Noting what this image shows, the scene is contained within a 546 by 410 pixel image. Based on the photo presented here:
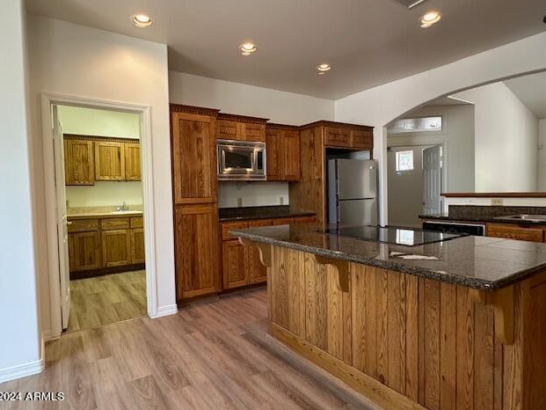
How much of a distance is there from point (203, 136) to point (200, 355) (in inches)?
90.6

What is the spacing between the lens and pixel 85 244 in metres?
4.78

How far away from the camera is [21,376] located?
2.23 m

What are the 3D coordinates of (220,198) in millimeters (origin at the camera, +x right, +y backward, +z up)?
(-742, -4426, 94)

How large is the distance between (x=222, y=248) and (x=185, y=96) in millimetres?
2006

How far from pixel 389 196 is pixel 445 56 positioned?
406 centimetres

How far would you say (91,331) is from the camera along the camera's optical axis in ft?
9.75

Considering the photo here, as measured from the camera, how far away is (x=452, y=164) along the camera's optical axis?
6.33 m

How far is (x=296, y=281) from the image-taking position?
95.8 inches

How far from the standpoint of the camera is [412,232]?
219 centimetres

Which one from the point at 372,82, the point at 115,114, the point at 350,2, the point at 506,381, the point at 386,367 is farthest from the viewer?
the point at 115,114

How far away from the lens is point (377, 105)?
4.74 m

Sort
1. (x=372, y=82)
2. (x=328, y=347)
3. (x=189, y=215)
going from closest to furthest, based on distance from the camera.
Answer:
1. (x=328, y=347)
2. (x=189, y=215)
3. (x=372, y=82)

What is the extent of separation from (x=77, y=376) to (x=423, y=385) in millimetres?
2250

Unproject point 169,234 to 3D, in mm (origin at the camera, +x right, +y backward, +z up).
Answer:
(-1102, -3348, -312)

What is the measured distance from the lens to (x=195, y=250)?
361 cm

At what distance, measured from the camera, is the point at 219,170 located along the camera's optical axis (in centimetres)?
391

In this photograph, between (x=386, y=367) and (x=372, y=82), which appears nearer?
(x=386, y=367)

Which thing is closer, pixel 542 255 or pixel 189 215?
pixel 542 255

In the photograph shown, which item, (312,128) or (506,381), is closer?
(506,381)

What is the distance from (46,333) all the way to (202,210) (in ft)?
5.93

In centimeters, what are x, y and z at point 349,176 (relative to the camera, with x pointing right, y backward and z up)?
(109, -450, 41)

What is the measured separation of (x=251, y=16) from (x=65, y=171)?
12.9ft
